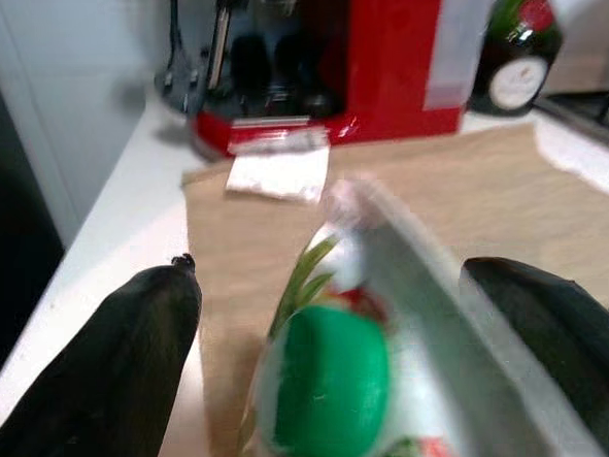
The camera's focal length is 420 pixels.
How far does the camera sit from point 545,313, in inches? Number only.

3.0

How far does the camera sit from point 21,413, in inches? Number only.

2.2

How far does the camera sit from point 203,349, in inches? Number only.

8.1

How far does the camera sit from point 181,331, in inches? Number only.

3.6

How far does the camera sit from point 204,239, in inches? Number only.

11.1

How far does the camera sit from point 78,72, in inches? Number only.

19.7

